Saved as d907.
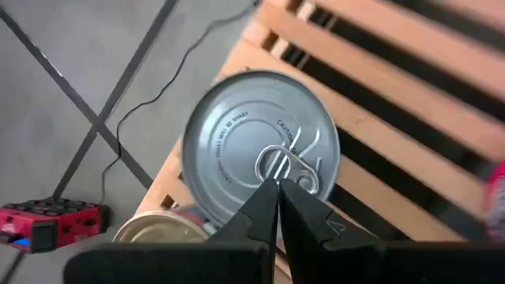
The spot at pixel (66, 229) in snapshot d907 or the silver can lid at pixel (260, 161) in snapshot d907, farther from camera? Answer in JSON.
{"answer": "spot at pixel (66, 229) in snapshot d907"}
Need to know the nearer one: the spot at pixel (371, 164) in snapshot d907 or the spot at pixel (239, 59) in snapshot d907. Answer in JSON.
{"answer": "spot at pixel (371, 164) in snapshot d907"}
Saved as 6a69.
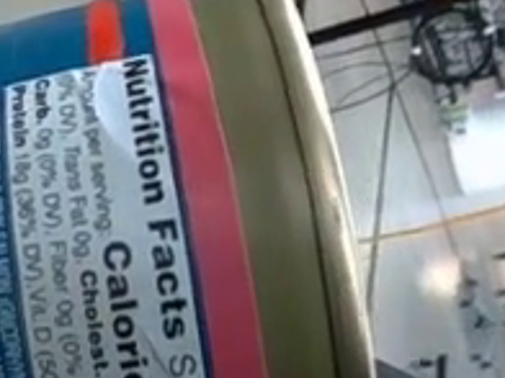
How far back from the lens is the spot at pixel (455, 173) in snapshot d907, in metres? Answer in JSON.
{"answer_m": 0.127}
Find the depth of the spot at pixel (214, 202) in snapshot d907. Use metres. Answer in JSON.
{"answer_m": 0.125}
